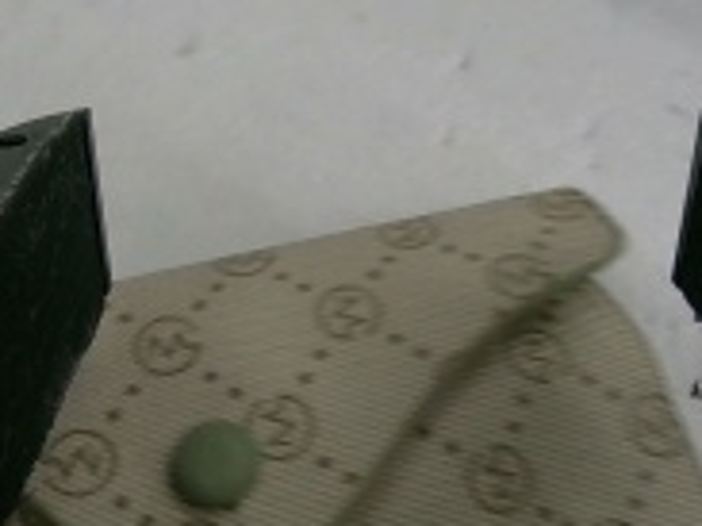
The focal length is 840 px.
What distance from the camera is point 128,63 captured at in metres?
0.16

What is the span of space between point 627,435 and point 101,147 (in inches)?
3.97

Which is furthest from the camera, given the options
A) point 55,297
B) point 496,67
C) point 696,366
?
point 496,67

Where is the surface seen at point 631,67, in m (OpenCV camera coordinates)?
(0.058, -0.041, 0.173)

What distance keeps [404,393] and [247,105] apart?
0.07m

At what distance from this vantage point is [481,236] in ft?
0.40

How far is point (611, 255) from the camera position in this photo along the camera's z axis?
0.12 meters

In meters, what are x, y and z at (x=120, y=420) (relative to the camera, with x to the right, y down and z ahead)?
(-0.029, 0.019, 0.104)

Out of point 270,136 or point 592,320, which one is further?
point 270,136

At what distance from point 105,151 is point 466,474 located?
0.283 feet

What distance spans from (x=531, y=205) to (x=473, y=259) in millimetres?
15

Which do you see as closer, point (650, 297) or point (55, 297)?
point (55, 297)

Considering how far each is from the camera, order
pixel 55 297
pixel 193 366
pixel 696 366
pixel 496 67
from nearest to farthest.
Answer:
1. pixel 55 297
2. pixel 193 366
3. pixel 696 366
4. pixel 496 67

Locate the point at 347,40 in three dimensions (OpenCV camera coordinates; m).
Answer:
(-0.001, -0.045, 0.168)

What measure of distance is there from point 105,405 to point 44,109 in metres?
0.07

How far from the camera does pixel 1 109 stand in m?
0.15

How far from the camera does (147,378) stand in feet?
0.34

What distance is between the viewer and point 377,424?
10.9 centimetres

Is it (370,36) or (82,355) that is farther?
(370,36)

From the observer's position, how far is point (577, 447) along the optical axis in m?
0.11

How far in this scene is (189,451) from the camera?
0.10m

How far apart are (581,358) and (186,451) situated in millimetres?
54

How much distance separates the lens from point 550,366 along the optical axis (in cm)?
11.6
